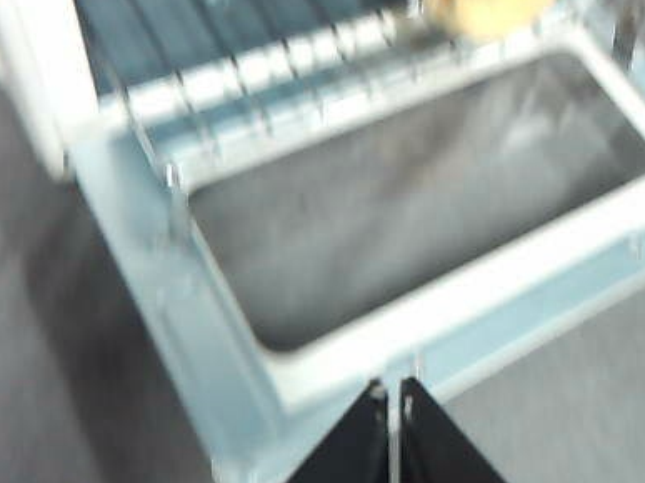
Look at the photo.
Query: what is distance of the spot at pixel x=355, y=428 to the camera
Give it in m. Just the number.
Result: 0.100
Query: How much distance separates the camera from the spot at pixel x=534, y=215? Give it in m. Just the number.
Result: 0.388
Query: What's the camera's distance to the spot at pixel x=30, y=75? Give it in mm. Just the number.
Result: 279
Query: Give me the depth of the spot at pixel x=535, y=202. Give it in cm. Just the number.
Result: 39.2
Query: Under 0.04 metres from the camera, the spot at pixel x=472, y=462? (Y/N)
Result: N
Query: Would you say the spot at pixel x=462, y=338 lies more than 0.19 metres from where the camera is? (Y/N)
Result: Y
